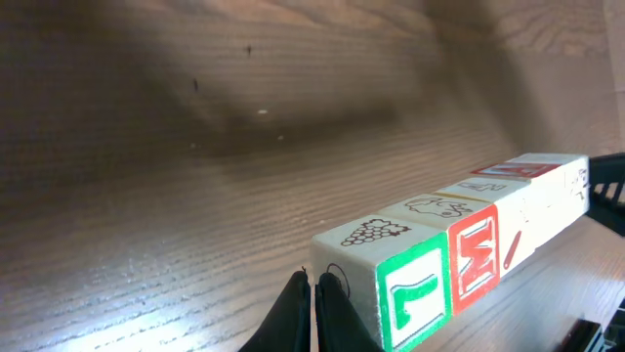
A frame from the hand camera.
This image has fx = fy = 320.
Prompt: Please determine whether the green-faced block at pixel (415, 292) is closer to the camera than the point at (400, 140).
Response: yes

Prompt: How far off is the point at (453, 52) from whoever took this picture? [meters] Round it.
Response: Maybe 0.30 m.

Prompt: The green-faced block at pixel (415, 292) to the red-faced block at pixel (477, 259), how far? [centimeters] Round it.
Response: Somewhere around 3 cm.

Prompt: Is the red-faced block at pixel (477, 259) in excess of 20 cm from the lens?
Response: no

